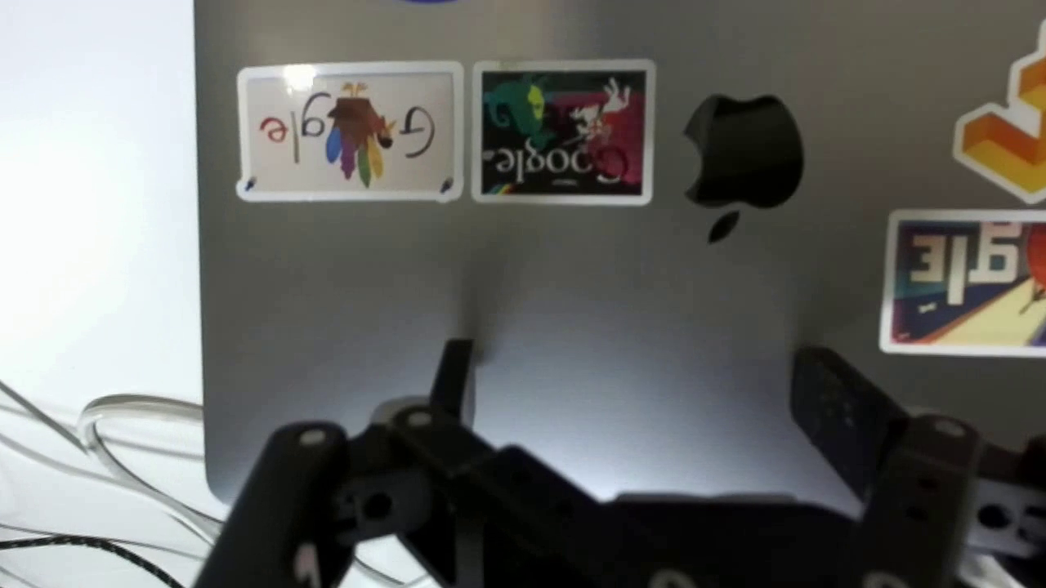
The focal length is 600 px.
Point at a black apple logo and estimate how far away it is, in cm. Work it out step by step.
Pixel: (748, 151)
Endpoints: (699, 151), (803, 151)
Span in the image = 803 - 699 = 104 px
Real span ~ 2.6 cm
Distance from the camera = focal length * real span / span in the image = 600 * 2.6 / 104 = 15.0 cm
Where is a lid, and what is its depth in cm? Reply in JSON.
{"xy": [605, 278], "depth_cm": 16.3}
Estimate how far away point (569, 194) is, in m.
0.161
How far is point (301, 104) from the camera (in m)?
0.169
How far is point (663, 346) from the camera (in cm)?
16.4
